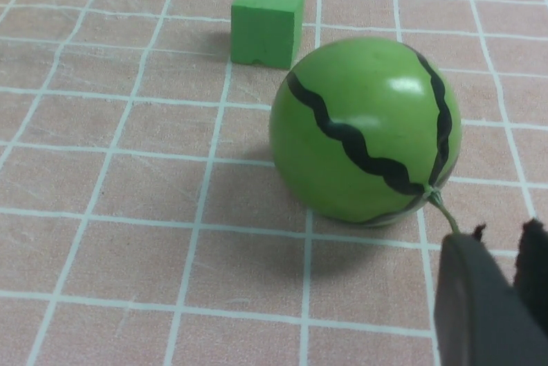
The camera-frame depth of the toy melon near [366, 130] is 22.3 centimetres.
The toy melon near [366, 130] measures 7.4 centimetres across.
